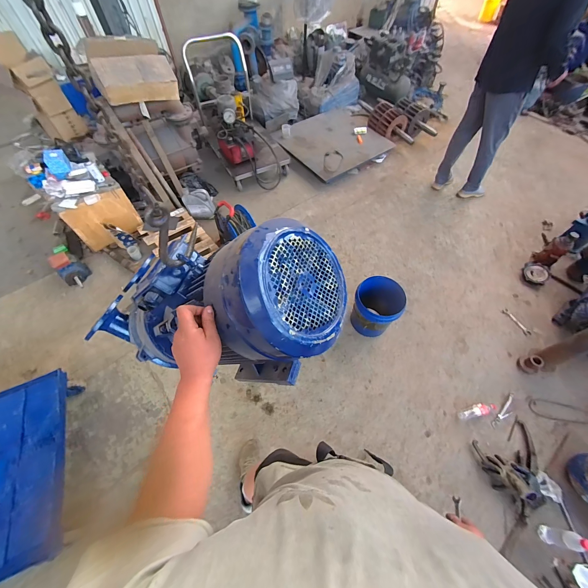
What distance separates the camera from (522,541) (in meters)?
1.22

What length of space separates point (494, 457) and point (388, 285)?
3.470ft

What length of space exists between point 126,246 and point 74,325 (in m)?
0.75

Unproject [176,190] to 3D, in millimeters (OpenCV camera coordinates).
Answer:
(-1081, -950, 2419)

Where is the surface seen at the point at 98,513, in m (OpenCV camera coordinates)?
(-1.054, 1.185, 1.416)

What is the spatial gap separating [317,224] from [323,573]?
2392 millimetres

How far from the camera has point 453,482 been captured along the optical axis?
4.435 feet

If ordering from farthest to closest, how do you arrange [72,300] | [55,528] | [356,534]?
[72,300] > [55,528] > [356,534]

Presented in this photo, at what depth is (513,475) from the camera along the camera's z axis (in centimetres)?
133.1

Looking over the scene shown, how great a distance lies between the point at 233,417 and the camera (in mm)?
1557

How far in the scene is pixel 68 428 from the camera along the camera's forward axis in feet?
5.21

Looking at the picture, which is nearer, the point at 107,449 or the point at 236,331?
the point at 236,331

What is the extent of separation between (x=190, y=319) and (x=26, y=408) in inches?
67.11

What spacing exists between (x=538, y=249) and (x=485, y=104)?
3.858ft

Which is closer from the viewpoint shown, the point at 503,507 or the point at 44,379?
the point at 503,507

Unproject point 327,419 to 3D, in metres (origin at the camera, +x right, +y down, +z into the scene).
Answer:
(0.195, 0.734, 1.539)

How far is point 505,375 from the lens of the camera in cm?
163.1

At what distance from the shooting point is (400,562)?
0.23 m

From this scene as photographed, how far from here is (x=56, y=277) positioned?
84.80 inches

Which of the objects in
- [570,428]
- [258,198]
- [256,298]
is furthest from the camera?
[258,198]

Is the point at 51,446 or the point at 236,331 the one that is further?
the point at 51,446

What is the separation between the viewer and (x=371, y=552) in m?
0.23

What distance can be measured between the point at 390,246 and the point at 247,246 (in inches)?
78.59
